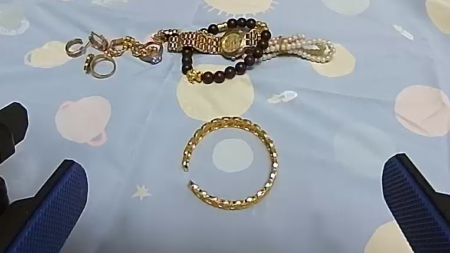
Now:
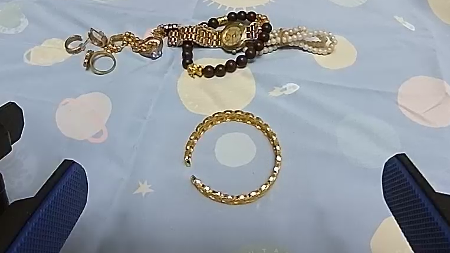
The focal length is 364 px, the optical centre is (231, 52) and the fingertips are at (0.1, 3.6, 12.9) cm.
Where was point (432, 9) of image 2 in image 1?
[430, 19]
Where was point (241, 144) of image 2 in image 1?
[238, 150]
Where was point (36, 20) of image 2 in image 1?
[37, 23]
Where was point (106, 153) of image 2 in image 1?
[105, 157]
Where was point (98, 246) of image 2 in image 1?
[97, 249]
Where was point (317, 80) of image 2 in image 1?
[315, 88]
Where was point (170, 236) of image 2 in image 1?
[168, 240]
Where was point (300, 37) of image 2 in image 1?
[299, 45]
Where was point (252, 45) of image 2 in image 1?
[251, 52]
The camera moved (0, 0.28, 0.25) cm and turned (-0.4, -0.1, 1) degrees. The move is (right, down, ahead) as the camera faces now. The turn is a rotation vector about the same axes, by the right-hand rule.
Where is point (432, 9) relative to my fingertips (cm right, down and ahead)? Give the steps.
Same point in image 1: (430, 19)
Lens distortion: too large to triangulate
Depth ≈ 28.5 cm
Right of the camera ≈ 17.7 cm
Down from the camera ≈ -3.8 cm
From the fingertips = (right, down, depth) − fingertips = (17.7, -3.8, 28.5) − (0.1, 3.6, 12.9) = (17.6, -7.4, 15.6) cm
Between the fingers? no
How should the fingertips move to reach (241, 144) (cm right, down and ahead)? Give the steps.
Same point in image 1: (238, 150)
Lens distortion: small
Corrected for the turn = (238, 150) rotated by (0.4, 0.1, -1) degrees = (240, 147)
Disparity in y = 147 − 144 = 3 px, too small to triangulate
Depth ≈ 21.4 cm
Right of the camera = (x − centre x) × depth ÷ focal length = (241 − 231) × 21.4 ÷ 364 = 0.6 cm
Down from the camera = (y − centre y) × depth ÷ focal length = (144 − 52) × 21.4 ÷ 364 = 5.4 cm
From the fingertips = (right, down, depth) − fingertips = (0.6, 5.4, 21.4) − (0.1, 3.6, 12.9) = (0.5, 1.8, 8.5) cm
Between the fingers? no
